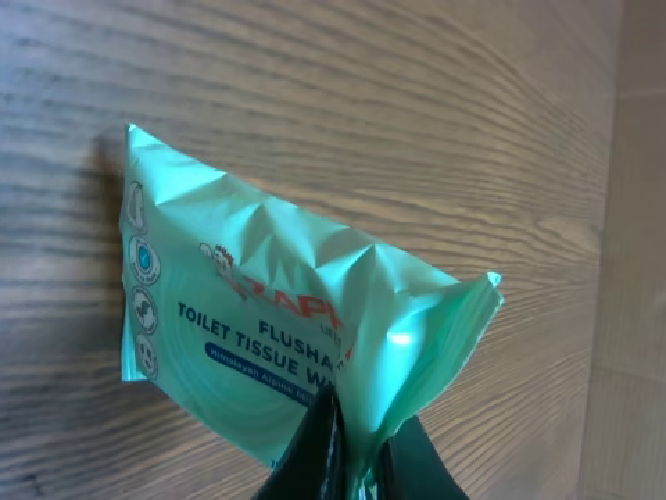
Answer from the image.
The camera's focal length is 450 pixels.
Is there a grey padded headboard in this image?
No.
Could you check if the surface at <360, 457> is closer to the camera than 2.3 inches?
No.
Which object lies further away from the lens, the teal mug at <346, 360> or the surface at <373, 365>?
Not in frame.
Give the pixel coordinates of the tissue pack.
<280, 334>
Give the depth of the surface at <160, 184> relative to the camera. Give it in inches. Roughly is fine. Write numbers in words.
Five inches.
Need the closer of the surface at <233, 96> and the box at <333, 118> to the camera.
Not in this picture.
